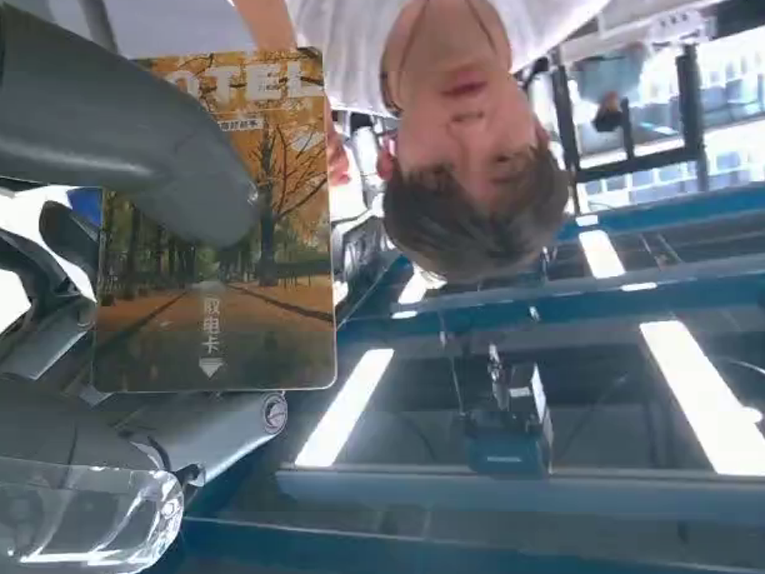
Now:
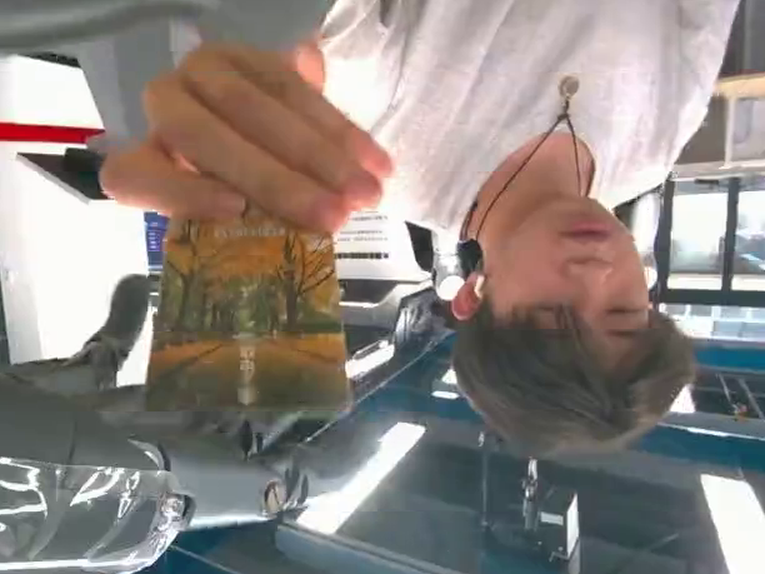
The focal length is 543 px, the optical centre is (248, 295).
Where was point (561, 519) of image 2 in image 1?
[528, 390]
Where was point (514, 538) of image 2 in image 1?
[492, 418]
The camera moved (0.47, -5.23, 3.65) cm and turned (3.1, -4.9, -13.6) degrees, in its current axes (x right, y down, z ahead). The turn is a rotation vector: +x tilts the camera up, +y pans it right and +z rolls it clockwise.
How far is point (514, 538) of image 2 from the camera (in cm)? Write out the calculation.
Match in image 1: (492, 418)
Lens distortion: small
With the camera's turn undone = (492, 418) rotated by (-3.1, 4.9, 13.6) degrees = (512, 518)
Shift in y = 518 - 538 = -20 px
Pixels from centre = 518 - 295 = 223 px
Depth = (focal length · move down - pixels from centre · move ahead) / shift = (543 · (-5.23) - 223 · 3.65) / (-20) = (-2839.89 - 813.95) / (-20) = -3653.84 / (-20) = 182.7 cm
